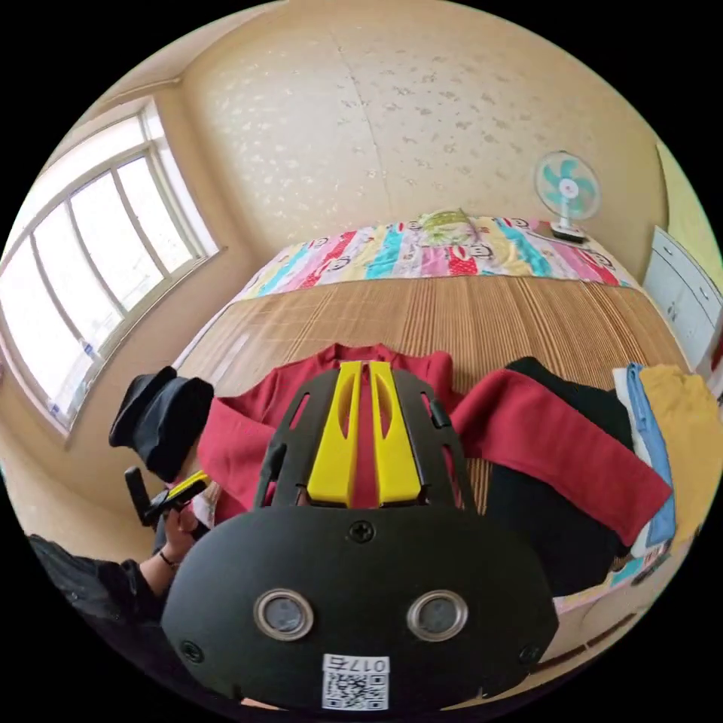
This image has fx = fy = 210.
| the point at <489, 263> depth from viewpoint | 0.707 m |
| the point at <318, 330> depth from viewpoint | 0.692 m |
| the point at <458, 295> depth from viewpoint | 0.626 m |
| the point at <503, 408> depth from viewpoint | 0.306 m |
